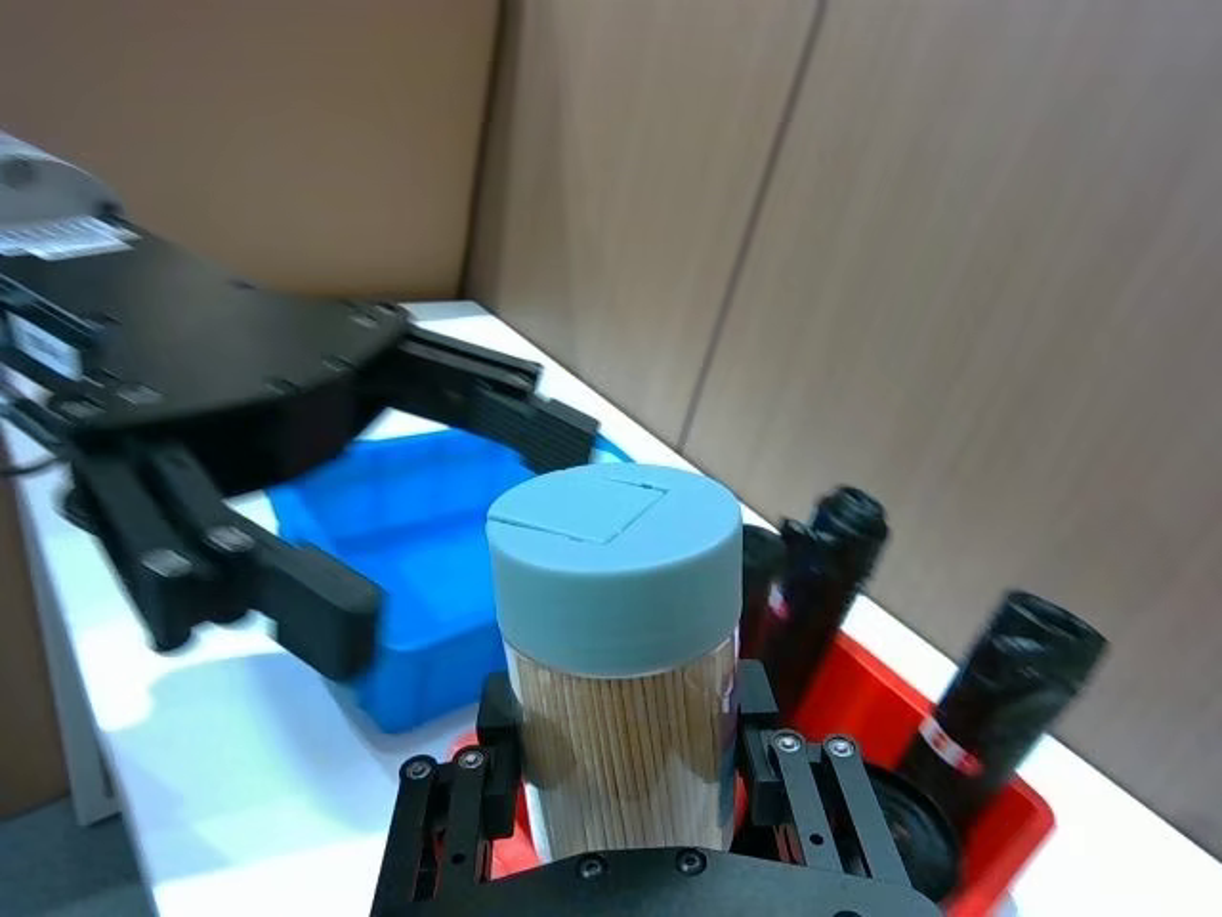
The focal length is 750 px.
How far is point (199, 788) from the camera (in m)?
0.342
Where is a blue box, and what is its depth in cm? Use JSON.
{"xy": [396, 507], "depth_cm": 51.2}
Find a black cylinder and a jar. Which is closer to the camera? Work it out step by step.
Black cylinder: pixel (1033, 658), depth ≈ 31.1 cm
Jar: pixel (617, 558), depth ≈ 11.9 cm
Compare the depths: 11.9 < 31.1
Closer to the camera: jar
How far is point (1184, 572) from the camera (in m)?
0.438
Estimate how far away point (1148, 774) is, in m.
0.471
